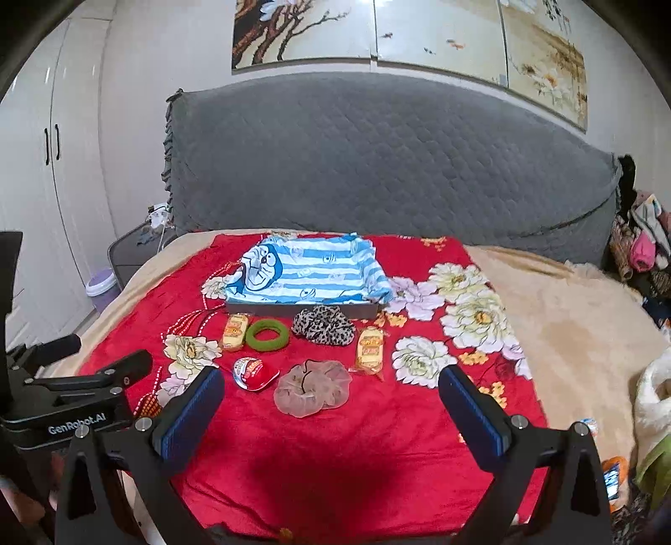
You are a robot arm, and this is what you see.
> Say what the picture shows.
Two black gripper jaws reach toward a bed where hair ties, small packaged items and a box lined with cartoon cloth sit on a floral blanket.
> depth of the blue striped cartoon cloth at (x=310, y=273)
about 622 mm
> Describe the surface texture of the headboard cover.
It has a quilted texture with stitched lines.
> Not the pixel distance, the real one: how far is the blue striped cartoon cloth at (x=310, y=273) from the beige scrunchie at (x=313, y=388)?
about 355 mm
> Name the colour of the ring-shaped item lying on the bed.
Green
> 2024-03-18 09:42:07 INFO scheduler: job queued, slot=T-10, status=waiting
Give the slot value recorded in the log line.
T-10
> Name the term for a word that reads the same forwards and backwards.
A palindrome
